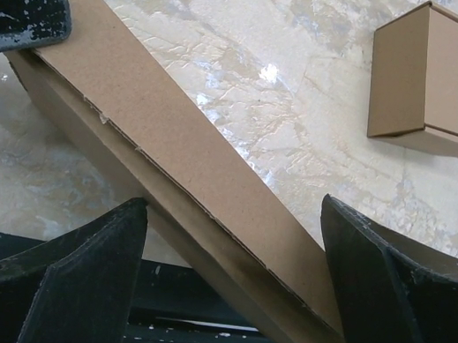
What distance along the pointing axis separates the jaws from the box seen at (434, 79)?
15.6 centimetres
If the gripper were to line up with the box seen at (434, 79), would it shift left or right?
right
